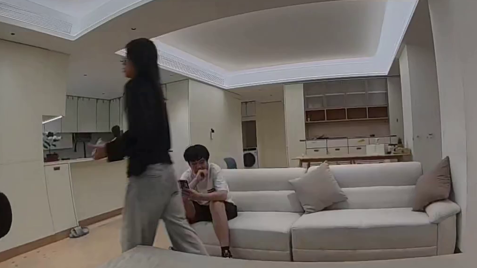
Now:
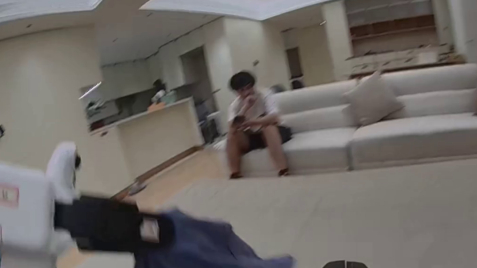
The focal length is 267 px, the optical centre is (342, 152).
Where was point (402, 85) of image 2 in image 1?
[347, 178]
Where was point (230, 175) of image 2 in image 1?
[172, 247]
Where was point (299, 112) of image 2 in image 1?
[247, 192]
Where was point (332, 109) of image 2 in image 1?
[278, 193]
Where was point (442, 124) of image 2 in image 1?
[380, 218]
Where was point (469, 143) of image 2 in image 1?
[405, 238]
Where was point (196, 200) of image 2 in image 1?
[140, 266]
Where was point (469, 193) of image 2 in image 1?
out of view
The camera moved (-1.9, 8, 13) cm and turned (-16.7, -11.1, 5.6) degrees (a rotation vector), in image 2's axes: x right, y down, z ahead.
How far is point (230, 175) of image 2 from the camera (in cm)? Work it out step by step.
Match in image 1: (172, 247)
Lens distortion: too large to triangulate
Depth by eye ≈ 219.3 cm
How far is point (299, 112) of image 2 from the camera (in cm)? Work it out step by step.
Match in image 1: (247, 192)
Lens distortion: small
Corrected for the turn = (247, 192) rotated by (16.7, 11.1, -5.6) degrees = (303, 120)
Shift in y = 120 - 112 = 8 px, too small to triangulate
Depth by eye ≈ 263.7 cm
